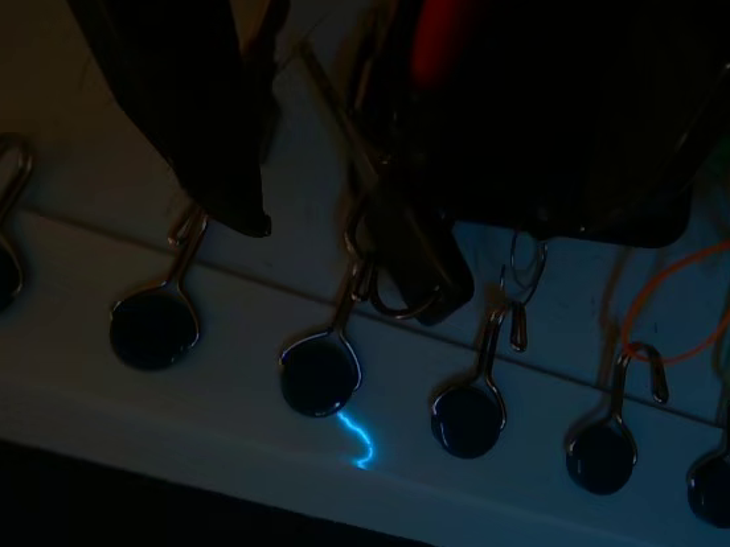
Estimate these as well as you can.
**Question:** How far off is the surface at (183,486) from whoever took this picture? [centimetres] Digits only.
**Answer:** 12.3

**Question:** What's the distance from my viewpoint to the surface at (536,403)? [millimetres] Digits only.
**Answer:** 135

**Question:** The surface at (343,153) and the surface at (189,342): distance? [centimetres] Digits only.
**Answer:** 5.8

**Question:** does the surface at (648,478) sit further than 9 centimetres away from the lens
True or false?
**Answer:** true

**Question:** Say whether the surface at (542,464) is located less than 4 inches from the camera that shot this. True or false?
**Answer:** false

